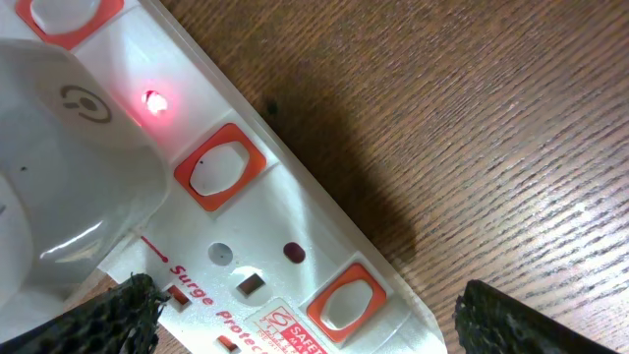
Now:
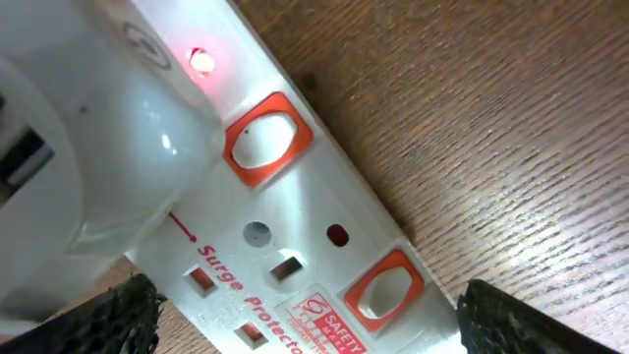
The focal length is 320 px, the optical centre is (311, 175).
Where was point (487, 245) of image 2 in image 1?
[459, 254]
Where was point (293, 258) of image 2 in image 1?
[255, 274]
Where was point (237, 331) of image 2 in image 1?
[214, 342]
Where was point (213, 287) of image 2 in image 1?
[188, 302]
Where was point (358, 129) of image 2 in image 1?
[319, 148]
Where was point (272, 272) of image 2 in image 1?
[239, 288]
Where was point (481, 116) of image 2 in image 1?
[439, 129]
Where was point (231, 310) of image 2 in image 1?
[205, 323]
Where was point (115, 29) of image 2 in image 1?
[50, 96]
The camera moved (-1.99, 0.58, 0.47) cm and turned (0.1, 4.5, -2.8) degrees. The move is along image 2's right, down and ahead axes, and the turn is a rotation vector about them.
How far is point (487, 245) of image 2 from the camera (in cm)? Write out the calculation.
Match in image 1: (459, 254)
Lens distortion: small
Corrected for the turn = (459, 254) rotated by (-0.1, -4.5, 2.8) degrees = (426, 258)
Shift in x = 426 - 487 = -61 px
Pixels from centre = 426 - 311 = 115 px
Depth = (focal length × move right - pixels from centre × move ahead) / shift = (320 × (-1.99) - 115 × 0.47) / (-61) = (-636.8 - 54.05) / (-61) = -690.85 / (-61) = 11.3 cm
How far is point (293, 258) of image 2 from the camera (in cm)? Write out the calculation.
Match in image 1: (255, 274)
Lens distortion: small
Corrected for the turn = (255, 274) rotated by (-0.1, -4.5, 2.8) degrees = (224, 273)
Shift in x = 224 - 293 = -69 px
Pixels from centre = 224 - 311 = -87 px
Depth = (focal length × move right - pixels from centre × move ahead) / shift = (320 × (-1.99) - (-87) × 0.47) / (-69) = (-636.8 - (-40.89)) / (-69) = -595.91 / (-69) = 8.6 cm
